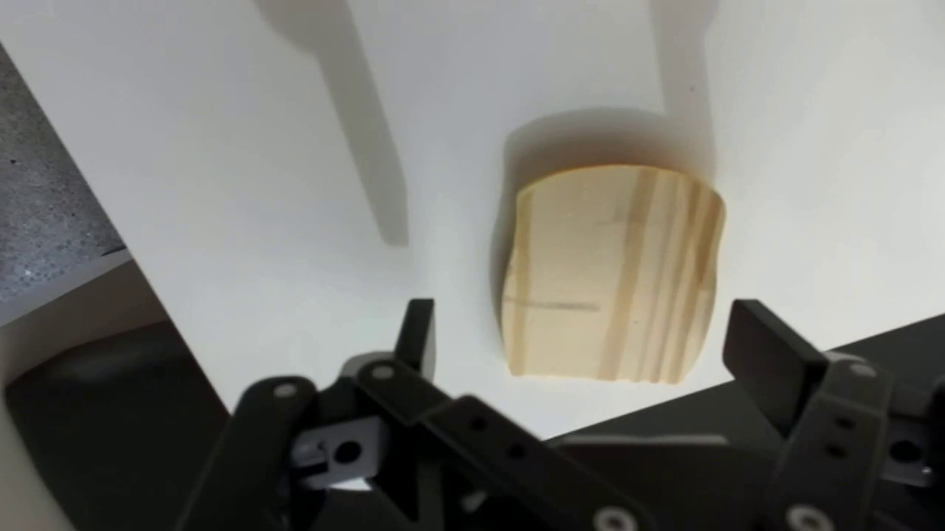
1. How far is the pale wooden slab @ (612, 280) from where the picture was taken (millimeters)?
168 mm, roughly.
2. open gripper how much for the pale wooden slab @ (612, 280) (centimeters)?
Something like 6.5 cm.
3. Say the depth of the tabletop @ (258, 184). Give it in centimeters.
I'd say 15.7 cm.
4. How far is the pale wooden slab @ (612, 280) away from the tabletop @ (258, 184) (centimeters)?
Around 10.9 cm.
